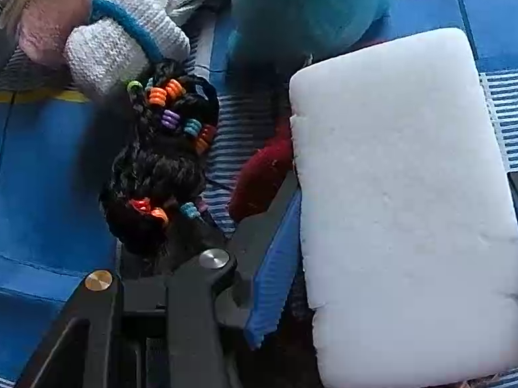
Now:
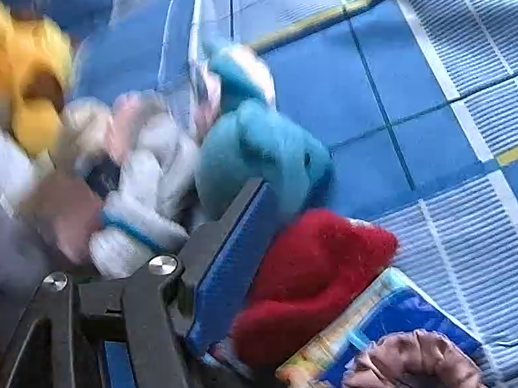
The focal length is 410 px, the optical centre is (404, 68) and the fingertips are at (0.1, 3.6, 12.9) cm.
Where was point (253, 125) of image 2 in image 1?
out of view
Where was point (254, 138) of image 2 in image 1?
out of view
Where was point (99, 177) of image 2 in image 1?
out of view
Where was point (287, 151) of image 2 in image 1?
out of view
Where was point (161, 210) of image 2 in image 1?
[171, 14]
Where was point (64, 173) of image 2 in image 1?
out of view
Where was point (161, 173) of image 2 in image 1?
out of view
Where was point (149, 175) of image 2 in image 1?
out of view
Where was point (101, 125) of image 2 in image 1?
out of view
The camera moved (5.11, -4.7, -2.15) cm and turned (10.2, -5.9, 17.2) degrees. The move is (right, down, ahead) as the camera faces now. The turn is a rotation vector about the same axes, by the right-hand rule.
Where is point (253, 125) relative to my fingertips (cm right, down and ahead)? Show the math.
Match in image 1: out of view, so can't triangulate
Depth ≈ 16.9 cm
Right of the camera ≈ -6.6 cm
Down from the camera ≈ 2.4 cm
From the fingertips = (right, down, depth) − fingertips = (-6.6, 2.4, 16.9) − (0.1, 3.6, 12.9) = (-6.7, -1.2, 4.0) cm
Between the fingers? no
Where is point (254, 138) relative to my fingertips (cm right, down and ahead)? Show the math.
Match in image 1: out of view, so can't triangulate
Depth ≈ 16.6 cm
Right of the camera ≈ -6.4 cm
Down from the camera ≈ 3.0 cm
From the fingertips = (right, down, depth) − fingertips = (-6.4, 3.0, 16.6) − (0.1, 3.6, 12.9) = (-6.5, -0.6, 3.7) cm
Between the fingers? no
